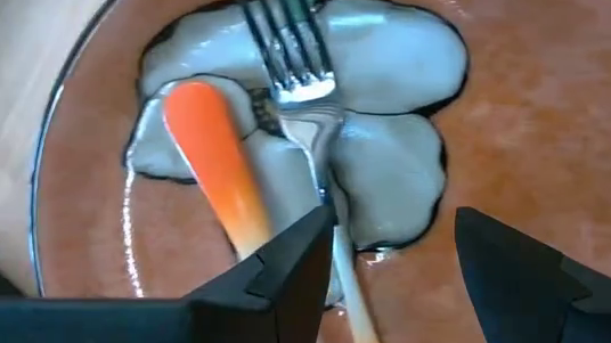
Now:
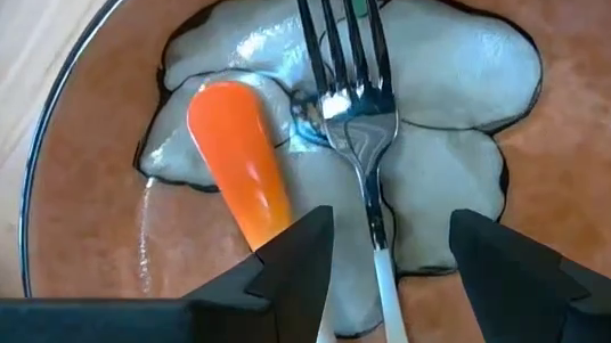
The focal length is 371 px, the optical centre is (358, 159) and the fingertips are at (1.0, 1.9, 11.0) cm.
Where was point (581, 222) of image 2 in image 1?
[518, 194]
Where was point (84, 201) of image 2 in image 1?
[83, 198]
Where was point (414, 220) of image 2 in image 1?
[366, 201]
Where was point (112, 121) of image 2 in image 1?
[101, 127]
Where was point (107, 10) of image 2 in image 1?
[87, 35]
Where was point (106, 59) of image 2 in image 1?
[91, 75]
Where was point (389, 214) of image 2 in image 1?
[343, 196]
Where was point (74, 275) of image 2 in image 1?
[78, 261]
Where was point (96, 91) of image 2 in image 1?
[85, 103]
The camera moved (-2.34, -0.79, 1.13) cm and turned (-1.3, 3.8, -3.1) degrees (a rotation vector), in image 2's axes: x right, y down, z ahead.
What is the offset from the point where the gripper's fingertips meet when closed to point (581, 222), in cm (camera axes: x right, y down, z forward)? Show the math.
In image 1: (518, 194)
Lens distortion: small
Without the rotation = (518, 194) rotated by (1.3, -3.8, 3.1) degrees = (487, 192)
Disparity in x = 487 - 581 = -94 px
Pixels from centre = 487 - 358 = 129 px
Depth = (focal length * move right - pixels from centre * move ahead) / disparity = (371 * (-2.34) - 129 * 1.13) / (-94) = (-868.14 - 145.77) / (-94) = -1013.91 / (-94) = 10.8 cm
Right of the camera = (x - centre x) * depth / focal length = (581 - 358) * 10.8 / 371 = 6.5 cm
Down from the camera = (y - centre y) * depth / focal length = (222 - 159) * 10.8 / 371 = 1.8 cm
Offset = (right, down, depth) - fingertips = (6.5, 1.8, 10.8) - (1.0, 1.9, 11.0) = (5.5, -0.1, -0.2) cm
Between the fingers? no
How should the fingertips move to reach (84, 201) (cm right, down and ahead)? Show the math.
In image 1: (83, 198)
Lens distortion: small
Without the rotation = (83, 198) rotated by (1.3, -3.8, 3.1) degrees = (42, 175)
Disparity in x = 42 - 84 = -42 px
Pixels from centre = 42 - 358 = -316 px
Depth = (focal length * move right - pixels from centre * move ahead) / disparity = (371 * (-2.34) - (-316) * 1.13) / (-42) = (-868.14 - (-357.08)) / (-42) = -511.06 / (-42) = 12.2 cm
Right of the camera = (x - centre x) * depth / focal length = (84 - 358) * 12.2 / 371 = -9.0 cm
Down from the camera = (y - centre y) * depth / focal length = (201 - 159) * 12.2 / 371 = 1.4 cm
Offset = (right, down, depth) - fingertips = (-9.0, 1.4, 12.2) - (1.0, 1.9, 11.0) = (-10.0, -0.5, 1.2) cm
Between the fingers? no
